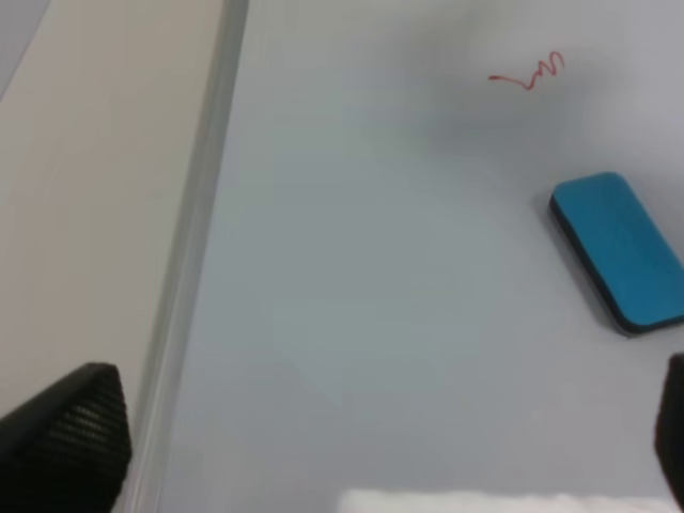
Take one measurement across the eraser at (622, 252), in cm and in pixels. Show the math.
Actual size ≈ 5.1 cm
Edges: (587, 273), (659, 231)
Apparent size = √((659 - 587)² + (273 - 231)²) = 83 px
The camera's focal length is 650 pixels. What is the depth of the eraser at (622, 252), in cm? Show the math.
Depth = focal length × actual size / apparent size = 650 × 5.1 / 83 = 39.9 cm
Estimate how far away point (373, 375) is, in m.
0.363
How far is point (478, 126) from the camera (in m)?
0.473
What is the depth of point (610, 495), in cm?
32.2
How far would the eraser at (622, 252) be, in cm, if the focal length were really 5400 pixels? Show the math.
Depth = focal length × actual size / apparent size = 5400 × 5.1 / 83 = 331.8 cm
